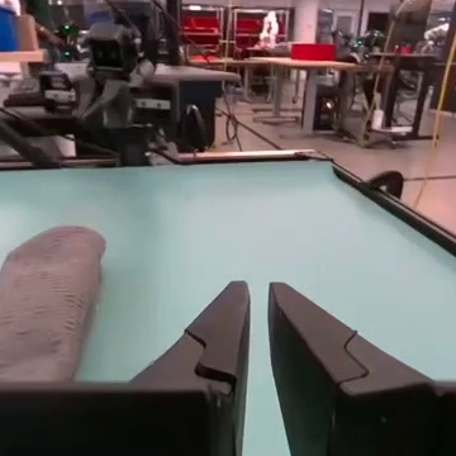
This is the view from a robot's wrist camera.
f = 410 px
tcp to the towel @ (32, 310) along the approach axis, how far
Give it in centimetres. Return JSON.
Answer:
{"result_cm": 15.6}
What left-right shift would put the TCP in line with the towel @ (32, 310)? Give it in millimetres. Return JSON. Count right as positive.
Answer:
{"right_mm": -143}
